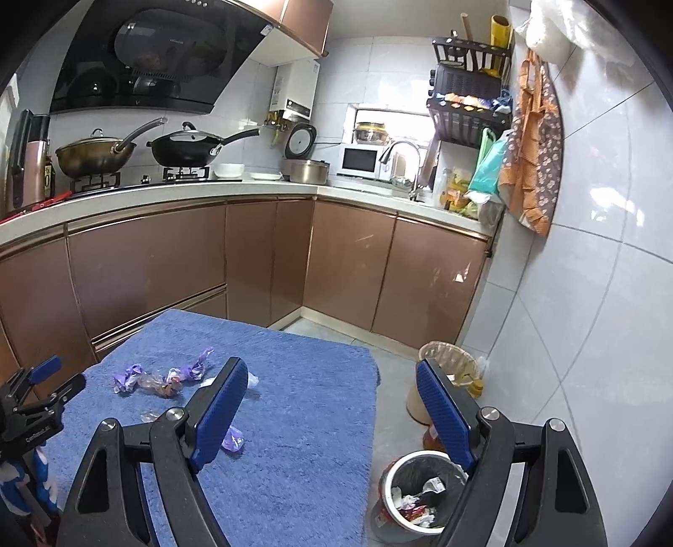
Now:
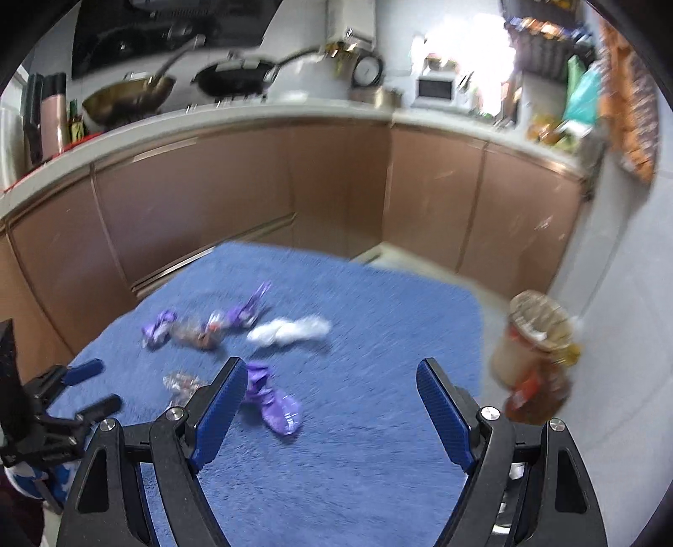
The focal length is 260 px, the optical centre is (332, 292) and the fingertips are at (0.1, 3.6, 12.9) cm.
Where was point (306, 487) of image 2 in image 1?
[252, 486]
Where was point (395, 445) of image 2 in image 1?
[311, 457]
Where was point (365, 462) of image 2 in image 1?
[291, 468]
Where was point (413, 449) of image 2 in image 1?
[323, 458]
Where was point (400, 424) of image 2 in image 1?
[312, 443]
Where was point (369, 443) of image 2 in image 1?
[292, 456]
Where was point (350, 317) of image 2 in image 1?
[272, 372]
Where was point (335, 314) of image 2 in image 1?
[261, 370]
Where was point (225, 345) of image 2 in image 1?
[182, 393]
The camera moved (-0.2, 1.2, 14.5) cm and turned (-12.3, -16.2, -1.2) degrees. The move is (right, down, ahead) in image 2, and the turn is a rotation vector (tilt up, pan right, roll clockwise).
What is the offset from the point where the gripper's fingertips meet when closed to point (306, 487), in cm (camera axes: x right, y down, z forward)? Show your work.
Same point in image 1: (252, 486)
Lens distortion: too large to triangulate
Depth by eye ≈ 19.9 cm
Right of the camera ≈ -2.5 cm
Down from the camera ≈ 19.0 cm
Offset = (right, down, depth) − fingertips = (-2.5, 19.0, 19.9) − (0.1, 3.6, 12.9) = (-2.6, 15.4, 7.0) cm
Between the fingers? no
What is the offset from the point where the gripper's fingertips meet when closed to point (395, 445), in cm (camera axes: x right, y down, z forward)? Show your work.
Same point in image 1: (311, 457)
Lens distortion: too large to triangulate
Depth by eye ≈ 23.5 cm
Right of the camera ≈ 6.7 cm
Down from the camera ≈ 16.3 cm
Offset = (right, down, depth) − fingertips = (6.7, 16.3, 23.5) − (0.1, 3.6, 12.9) = (6.6, 12.7, 10.6) cm
Between the fingers? no
